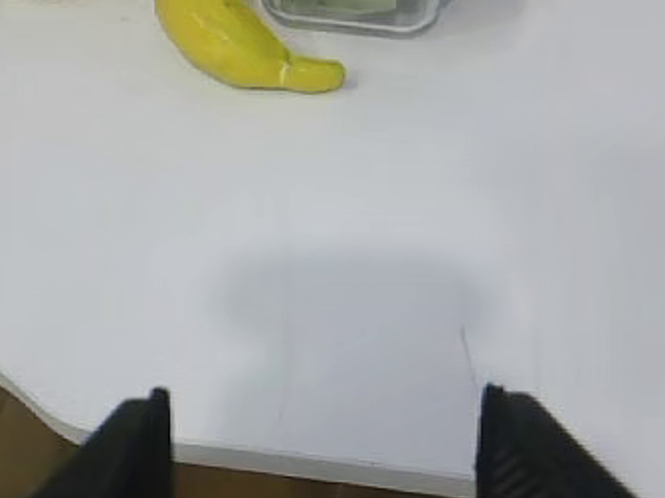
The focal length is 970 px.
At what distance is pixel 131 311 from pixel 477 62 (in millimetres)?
197

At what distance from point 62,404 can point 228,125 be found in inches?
5.59

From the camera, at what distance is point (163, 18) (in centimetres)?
43.3

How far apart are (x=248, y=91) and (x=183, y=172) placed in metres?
0.05

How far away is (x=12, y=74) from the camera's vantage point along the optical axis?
433mm

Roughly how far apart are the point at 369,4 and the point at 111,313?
0.587 feet

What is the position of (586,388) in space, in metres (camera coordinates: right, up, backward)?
(0.091, -0.050, -0.348)

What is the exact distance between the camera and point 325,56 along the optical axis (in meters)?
0.45

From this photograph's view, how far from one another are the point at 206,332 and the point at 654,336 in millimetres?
166

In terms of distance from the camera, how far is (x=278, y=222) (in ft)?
1.28

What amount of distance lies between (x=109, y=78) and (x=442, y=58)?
15.1 centimetres

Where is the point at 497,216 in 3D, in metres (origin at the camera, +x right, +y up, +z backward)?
(0.067, 0.013, -0.394)

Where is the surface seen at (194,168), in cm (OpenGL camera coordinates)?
(-5.7, 3.3, -40.5)

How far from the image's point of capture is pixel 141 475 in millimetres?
100

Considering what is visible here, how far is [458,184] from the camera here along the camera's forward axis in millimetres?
403

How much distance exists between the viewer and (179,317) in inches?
14.30

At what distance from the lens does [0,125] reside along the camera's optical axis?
1.366 ft

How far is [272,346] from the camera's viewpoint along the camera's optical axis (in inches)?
14.02
